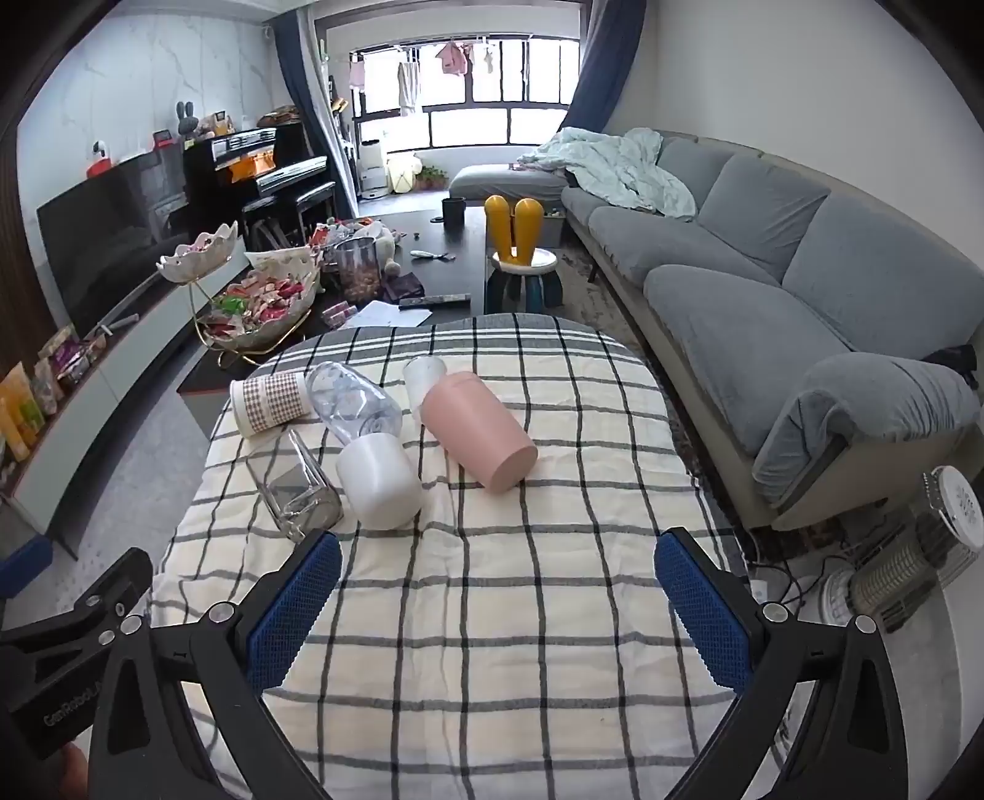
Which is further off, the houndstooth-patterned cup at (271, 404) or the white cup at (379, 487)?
the houndstooth-patterned cup
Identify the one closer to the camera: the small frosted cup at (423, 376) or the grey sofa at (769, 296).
the small frosted cup
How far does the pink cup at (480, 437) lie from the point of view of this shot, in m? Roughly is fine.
about 0.34 m
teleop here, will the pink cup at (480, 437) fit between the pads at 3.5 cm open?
no
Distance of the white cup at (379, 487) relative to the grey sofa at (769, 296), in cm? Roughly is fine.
about 124 cm
